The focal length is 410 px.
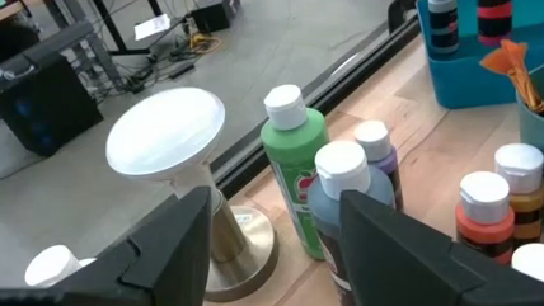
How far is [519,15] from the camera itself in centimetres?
56.7

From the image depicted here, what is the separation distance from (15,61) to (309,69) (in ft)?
5.748

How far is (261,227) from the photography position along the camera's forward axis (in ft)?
1.314

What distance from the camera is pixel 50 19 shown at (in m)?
3.025

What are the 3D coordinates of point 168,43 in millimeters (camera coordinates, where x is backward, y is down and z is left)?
(-3267, -893, 849)

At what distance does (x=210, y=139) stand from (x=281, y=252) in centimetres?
15.9

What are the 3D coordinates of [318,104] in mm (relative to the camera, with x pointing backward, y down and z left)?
(-538, -63, -59)

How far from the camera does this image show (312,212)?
24.7cm

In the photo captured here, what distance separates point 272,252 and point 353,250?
11.47 inches

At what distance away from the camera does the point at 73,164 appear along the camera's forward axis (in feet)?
7.571

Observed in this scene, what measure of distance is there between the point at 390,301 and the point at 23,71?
2.639m

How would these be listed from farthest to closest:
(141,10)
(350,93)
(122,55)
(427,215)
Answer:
(141,10) > (122,55) > (350,93) > (427,215)

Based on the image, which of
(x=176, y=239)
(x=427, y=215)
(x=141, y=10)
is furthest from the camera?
(x=141, y=10)

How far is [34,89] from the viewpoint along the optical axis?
88.65 inches

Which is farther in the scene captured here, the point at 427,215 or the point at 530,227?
the point at 427,215

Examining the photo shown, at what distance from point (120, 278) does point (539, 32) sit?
63.7 cm

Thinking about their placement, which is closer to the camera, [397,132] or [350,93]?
[397,132]

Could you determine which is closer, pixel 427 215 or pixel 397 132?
pixel 427 215

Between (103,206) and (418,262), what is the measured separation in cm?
206.0

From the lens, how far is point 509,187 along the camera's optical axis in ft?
0.917

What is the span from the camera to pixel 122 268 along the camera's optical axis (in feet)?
0.208

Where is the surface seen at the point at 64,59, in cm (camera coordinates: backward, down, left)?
(-233.7, -56.1, 124.4)

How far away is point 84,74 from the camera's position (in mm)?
2896
